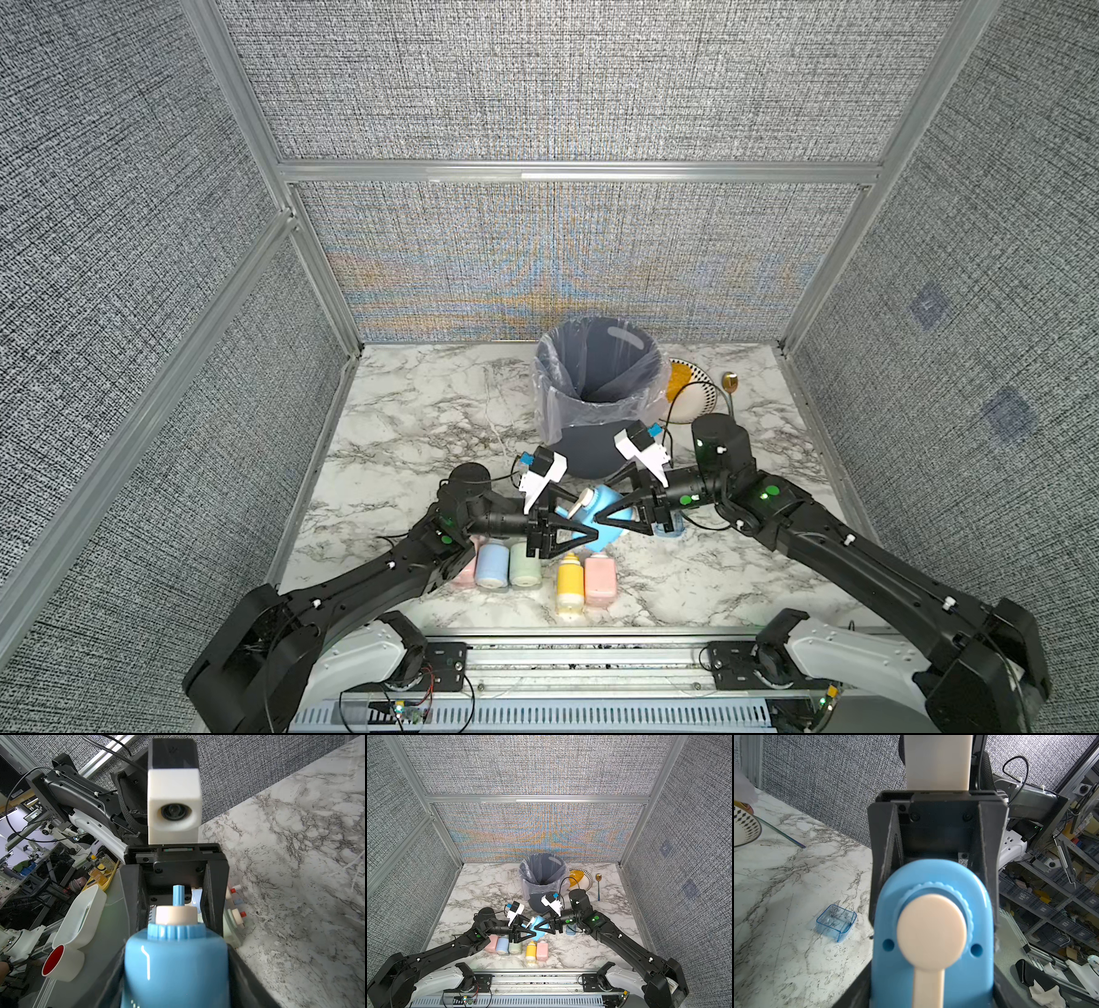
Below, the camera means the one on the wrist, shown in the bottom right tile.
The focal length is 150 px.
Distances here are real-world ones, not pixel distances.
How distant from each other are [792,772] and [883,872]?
2.327 ft

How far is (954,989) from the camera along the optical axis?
6.6 cm

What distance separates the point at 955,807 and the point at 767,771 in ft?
2.523

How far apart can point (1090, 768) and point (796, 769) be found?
100.7 cm

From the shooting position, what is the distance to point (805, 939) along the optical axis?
276 millimetres

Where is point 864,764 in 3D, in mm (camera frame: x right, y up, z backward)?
(-179, 350, -556)

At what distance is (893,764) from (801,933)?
0.541 m

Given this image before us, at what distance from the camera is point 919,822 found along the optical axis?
12.0 centimetres

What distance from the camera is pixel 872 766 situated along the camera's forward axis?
557 millimetres

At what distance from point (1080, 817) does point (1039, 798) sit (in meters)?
0.339

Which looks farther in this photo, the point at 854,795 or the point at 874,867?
the point at 854,795

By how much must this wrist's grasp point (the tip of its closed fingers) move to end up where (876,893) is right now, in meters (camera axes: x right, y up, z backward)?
(-0.032, 0.039, -0.003)

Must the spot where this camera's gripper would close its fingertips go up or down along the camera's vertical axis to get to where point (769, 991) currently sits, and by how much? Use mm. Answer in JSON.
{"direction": "down", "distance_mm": 95}

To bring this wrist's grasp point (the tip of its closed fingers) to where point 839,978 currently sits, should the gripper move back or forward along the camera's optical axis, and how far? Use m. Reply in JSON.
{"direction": "forward", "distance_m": 0.161}

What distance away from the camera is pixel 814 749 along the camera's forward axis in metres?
0.545

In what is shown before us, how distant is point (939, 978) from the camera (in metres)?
0.059

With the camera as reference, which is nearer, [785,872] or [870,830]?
[870,830]

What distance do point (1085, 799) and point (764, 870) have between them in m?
0.811

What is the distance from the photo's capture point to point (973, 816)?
10.8 cm

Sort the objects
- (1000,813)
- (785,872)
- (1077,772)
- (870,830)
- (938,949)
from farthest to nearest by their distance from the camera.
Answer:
(1077,772)
(785,872)
(870,830)
(1000,813)
(938,949)

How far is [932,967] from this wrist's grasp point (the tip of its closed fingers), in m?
0.040

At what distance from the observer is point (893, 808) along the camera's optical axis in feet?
0.363

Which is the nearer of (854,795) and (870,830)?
(870,830)

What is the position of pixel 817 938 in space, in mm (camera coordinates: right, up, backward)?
(-177, -113, -286)

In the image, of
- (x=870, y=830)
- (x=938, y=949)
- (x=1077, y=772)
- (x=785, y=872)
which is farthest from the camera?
(x=1077, y=772)

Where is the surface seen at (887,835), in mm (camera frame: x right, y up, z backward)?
(-19, 22, -105)

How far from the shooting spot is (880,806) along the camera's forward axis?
0.114 m
